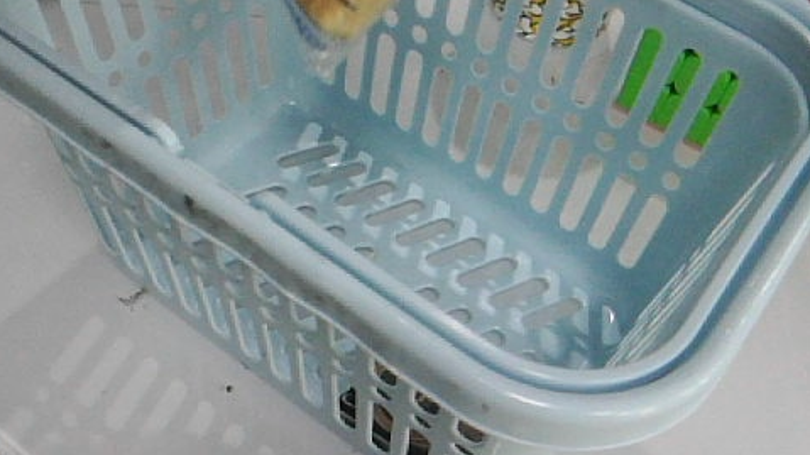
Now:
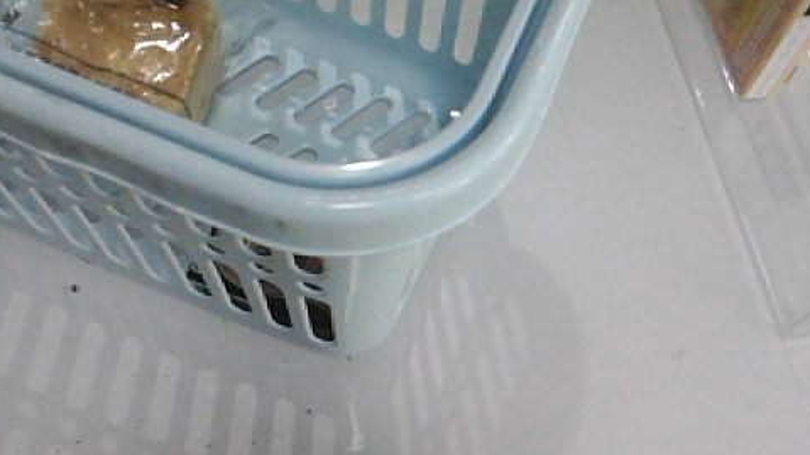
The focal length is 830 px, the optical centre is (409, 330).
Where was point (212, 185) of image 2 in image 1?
[432, 358]
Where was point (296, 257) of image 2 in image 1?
[461, 424]
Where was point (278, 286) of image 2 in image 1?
[428, 440]
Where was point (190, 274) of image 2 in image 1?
[342, 405]
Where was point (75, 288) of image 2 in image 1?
[229, 388]
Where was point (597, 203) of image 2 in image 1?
[728, 424]
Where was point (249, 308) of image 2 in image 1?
[387, 449]
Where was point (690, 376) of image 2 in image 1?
out of view
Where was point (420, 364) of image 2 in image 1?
out of view
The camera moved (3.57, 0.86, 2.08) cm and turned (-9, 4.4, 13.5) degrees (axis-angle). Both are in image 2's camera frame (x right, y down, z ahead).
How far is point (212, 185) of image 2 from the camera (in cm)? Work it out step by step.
In image 1: (432, 358)
Lens distortion: small
Without the rotation = (432, 358) rotated by (9, -4.4, -13.5) degrees = (359, 230)
Shift in x = 359 - 212 = 147 px
Pixels from centre = 359 - 409 = -50 px
Depth = (focal length * move right - pixels from centre * move ahead) / shift = (830 * 3.57 - (-50) * 2.08) / 147 = (2963.1 - (-104)) / 147 = 3067.1 / 147 = 20.9 cm
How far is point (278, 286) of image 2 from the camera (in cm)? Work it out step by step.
In image 1: (428, 440)
Lens distortion: small
Without the rotation = (428, 440) rotated by (9, -4.4, -13.5) degrees = (375, 310)
Shift in x = 375 - 278 = 97 px
Pixels from centre = 375 - 409 = -34 px
Depth = (focal length * move right - pixels from centre * move ahead) / shift = (830 * 3.57 - (-34) * 2.08) / 97 = (2963.1 - (-70.72)) / 97 = 3033.82 / 97 = 31.3 cm
